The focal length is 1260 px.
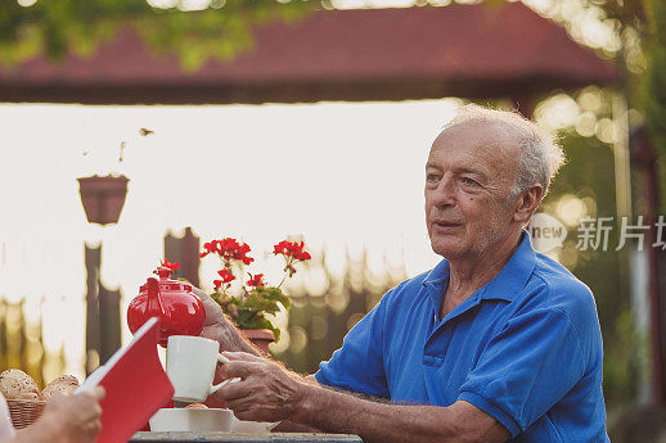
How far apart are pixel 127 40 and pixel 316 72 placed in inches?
66.0

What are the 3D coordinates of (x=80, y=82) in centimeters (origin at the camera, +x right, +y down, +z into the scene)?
(-194, -107, 967)

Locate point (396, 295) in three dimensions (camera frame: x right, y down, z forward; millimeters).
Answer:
(168, 198, 3348)

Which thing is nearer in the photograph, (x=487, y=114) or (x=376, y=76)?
(x=487, y=114)

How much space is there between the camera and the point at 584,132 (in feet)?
108

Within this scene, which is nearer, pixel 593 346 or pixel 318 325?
pixel 593 346

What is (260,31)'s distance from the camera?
997cm

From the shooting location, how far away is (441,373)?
2.94 m

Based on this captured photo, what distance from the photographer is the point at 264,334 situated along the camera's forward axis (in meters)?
3.20

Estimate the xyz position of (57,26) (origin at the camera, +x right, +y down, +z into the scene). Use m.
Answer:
(-2.07, -1.47, 9.45)

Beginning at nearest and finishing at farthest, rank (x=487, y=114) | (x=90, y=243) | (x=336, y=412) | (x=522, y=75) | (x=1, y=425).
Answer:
(x=1, y=425) → (x=336, y=412) → (x=487, y=114) → (x=90, y=243) → (x=522, y=75)

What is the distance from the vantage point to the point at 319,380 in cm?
336

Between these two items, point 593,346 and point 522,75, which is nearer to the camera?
point 593,346

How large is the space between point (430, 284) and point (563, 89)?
683 centimetres

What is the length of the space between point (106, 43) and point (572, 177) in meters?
21.9

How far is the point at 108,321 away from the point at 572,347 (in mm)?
6529

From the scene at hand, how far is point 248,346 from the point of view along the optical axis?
10.3 feet

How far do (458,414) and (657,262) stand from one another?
700cm

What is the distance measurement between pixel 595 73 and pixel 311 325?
9.61 ft

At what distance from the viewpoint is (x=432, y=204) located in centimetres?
316

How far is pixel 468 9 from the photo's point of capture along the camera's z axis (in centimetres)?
958

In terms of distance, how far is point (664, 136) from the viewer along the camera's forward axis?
6434 millimetres

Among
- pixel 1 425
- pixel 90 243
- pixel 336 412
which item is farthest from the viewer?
pixel 90 243
